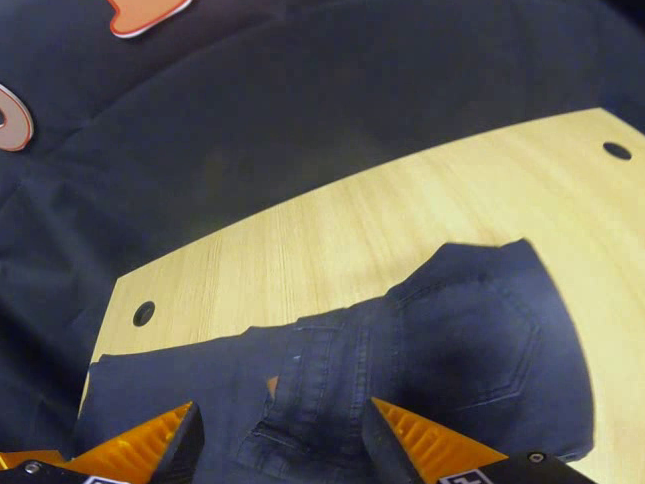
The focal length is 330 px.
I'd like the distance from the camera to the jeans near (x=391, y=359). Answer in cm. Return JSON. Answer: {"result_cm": 23.5}
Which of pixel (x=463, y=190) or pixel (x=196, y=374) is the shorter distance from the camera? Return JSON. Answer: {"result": "pixel (x=196, y=374)"}
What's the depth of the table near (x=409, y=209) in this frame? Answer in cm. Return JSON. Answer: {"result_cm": 41.3}
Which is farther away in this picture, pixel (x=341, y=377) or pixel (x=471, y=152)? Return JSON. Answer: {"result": "pixel (x=471, y=152)"}
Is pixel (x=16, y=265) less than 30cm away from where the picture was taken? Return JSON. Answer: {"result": false}
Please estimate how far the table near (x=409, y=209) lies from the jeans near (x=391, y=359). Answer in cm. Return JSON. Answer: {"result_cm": 24.2}
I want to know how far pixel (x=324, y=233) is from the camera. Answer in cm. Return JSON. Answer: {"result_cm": 44.6}
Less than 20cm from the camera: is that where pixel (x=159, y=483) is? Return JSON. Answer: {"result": true}
